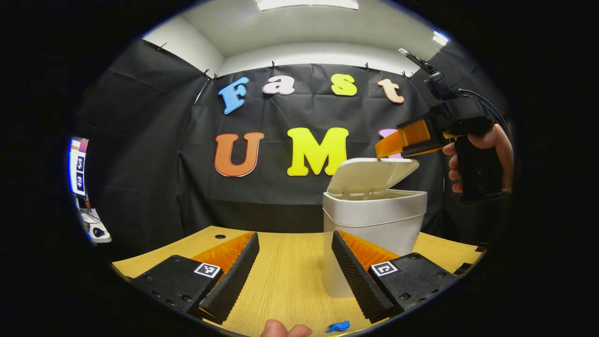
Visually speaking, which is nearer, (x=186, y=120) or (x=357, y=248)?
(x=357, y=248)

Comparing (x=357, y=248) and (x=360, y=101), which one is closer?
(x=357, y=248)

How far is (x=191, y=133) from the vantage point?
2.401ft

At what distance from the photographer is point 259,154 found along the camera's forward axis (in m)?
0.77

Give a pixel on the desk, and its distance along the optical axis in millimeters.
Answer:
(286, 275), 325 millimeters

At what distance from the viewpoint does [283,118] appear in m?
0.80

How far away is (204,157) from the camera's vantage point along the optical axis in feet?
2.43

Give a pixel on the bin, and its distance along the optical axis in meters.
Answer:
[374,220], 0.185 meters

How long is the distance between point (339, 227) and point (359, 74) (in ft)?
3.90

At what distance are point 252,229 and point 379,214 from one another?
2.193 feet

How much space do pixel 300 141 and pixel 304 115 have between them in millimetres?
187

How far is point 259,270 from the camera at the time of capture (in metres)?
0.34

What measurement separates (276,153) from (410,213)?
0.68 m

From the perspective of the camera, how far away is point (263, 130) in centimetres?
79.6

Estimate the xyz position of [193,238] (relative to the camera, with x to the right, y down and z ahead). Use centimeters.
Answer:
(-44.5, 32.1, 46.4)

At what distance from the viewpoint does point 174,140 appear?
65.0 cm

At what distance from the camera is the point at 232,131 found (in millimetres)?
800

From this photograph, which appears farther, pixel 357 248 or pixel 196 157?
pixel 196 157

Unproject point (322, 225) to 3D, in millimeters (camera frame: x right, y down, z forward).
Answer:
(118, 298, 684)
